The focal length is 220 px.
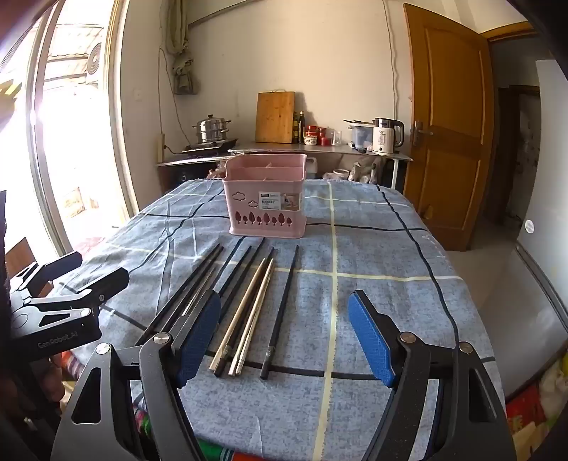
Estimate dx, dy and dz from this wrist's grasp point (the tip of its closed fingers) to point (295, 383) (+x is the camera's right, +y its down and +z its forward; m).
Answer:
(0.012, 0.102, 0.046)

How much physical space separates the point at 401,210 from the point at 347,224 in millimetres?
185

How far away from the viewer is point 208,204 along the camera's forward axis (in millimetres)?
545

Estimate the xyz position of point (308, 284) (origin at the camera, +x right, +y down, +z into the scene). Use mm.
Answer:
(35, 64, 293)

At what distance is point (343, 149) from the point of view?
135.8 centimetres

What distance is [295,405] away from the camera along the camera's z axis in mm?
154

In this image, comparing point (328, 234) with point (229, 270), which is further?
point (328, 234)

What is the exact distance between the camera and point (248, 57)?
1355mm

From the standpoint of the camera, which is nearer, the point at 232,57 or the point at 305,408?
the point at 305,408

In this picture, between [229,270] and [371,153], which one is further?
[371,153]

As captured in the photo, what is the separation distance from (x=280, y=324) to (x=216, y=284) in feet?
0.380

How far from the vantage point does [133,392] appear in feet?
0.468

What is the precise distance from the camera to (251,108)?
159.4cm

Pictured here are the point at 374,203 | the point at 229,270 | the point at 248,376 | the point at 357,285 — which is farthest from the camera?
the point at 374,203

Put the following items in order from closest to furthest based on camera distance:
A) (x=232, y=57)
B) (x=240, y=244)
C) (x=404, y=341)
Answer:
(x=404, y=341) → (x=240, y=244) → (x=232, y=57)

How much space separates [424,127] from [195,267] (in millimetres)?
1544

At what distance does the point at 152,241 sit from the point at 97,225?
2.767 meters

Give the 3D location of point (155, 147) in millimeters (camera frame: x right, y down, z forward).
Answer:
(-995, -709, 1394)

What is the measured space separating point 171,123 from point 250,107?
2.268 feet

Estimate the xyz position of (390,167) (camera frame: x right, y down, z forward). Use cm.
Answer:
(83.0, -54.3, 148.0)

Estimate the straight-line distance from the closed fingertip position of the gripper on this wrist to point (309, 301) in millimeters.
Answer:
150

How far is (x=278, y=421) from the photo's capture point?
14.0 centimetres

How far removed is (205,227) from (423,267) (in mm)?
426

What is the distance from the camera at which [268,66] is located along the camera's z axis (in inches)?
54.37

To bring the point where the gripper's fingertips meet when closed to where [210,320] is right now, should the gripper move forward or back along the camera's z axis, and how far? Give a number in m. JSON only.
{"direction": "back", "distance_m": 0.033}

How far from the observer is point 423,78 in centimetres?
91.7

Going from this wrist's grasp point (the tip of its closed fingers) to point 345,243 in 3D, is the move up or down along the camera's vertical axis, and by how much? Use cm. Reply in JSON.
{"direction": "up", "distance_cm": 2.8}
